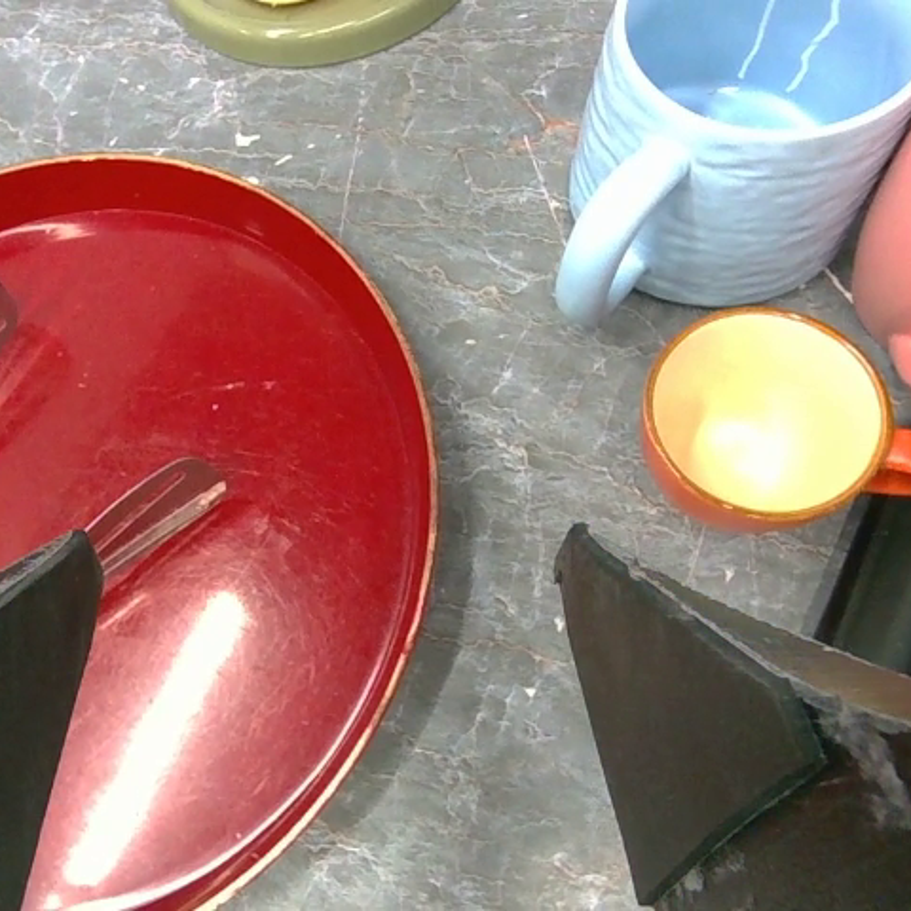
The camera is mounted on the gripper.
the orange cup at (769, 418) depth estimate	23.1 centimetres.
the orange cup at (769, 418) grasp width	6.7 centimetres.
